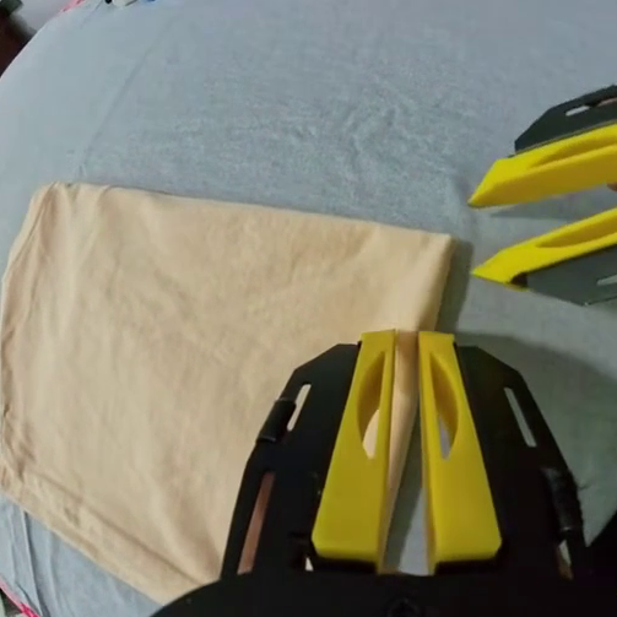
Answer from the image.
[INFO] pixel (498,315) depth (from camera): 25.2 cm
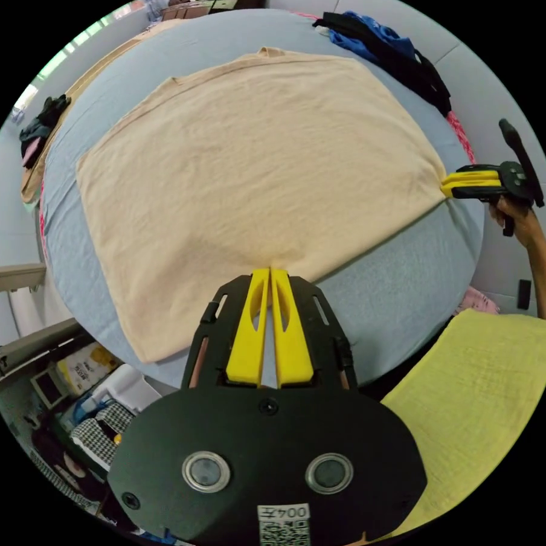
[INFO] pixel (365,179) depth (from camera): 23.7 cm
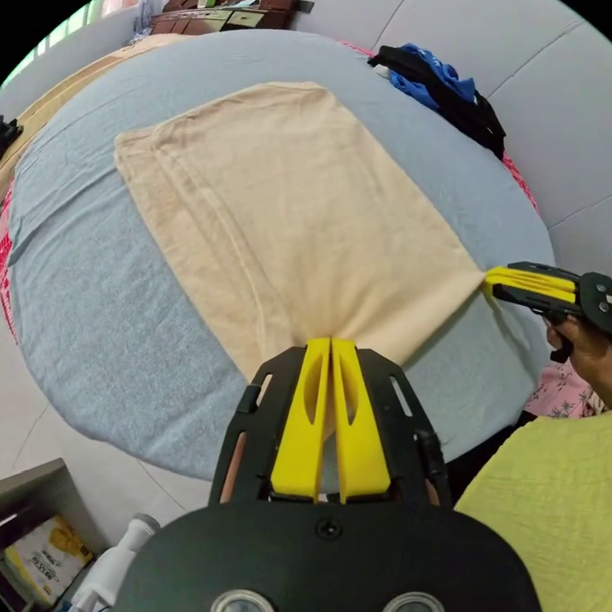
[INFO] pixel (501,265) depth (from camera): 41.0 cm
